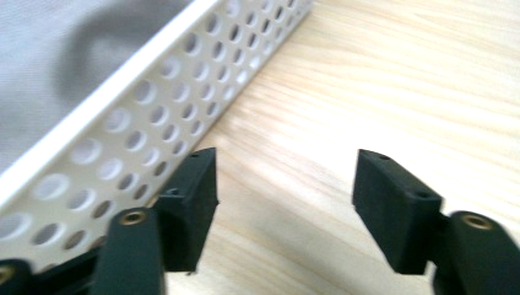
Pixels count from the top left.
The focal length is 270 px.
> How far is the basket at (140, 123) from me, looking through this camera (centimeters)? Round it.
Depth: 11 cm.
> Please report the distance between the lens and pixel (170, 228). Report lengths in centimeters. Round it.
It's roughly 7 cm from the lens.
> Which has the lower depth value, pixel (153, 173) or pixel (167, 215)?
The nearer one is pixel (167, 215).
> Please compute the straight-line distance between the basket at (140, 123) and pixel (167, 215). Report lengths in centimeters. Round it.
approx 6 cm
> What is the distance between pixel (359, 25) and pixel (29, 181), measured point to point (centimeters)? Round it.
That's roughly 21 cm.
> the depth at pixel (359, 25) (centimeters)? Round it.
Close to 20 cm.
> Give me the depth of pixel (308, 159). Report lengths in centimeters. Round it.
Approximately 15 cm.
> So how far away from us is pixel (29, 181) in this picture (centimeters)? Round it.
8 cm or so.
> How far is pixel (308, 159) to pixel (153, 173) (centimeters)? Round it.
I'd say 8 cm.
